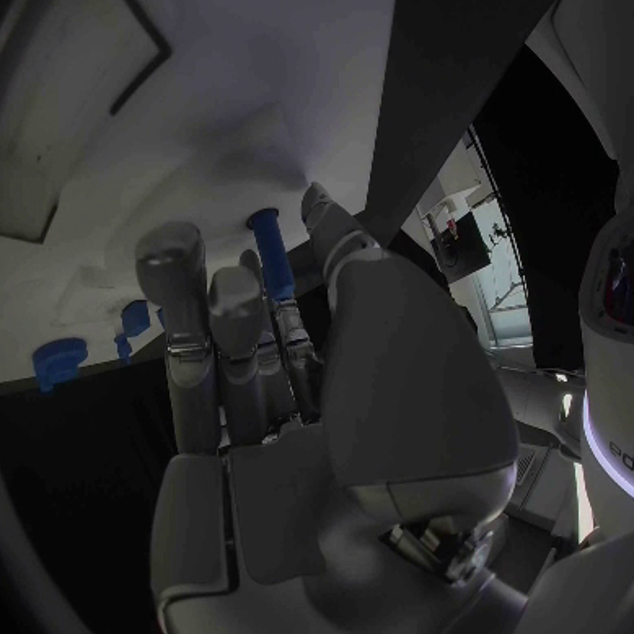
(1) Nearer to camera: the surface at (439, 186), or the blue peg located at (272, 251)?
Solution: the blue peg located at (272, 251)
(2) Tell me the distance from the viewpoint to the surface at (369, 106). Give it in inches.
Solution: about 3.4 in
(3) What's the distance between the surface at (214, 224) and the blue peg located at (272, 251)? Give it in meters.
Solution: about 0.037 m
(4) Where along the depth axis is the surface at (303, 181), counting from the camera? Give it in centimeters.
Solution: about 12.3 cm
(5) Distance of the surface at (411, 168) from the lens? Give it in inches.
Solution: about 7.0 in
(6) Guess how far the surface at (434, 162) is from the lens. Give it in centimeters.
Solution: about 18.3 cm
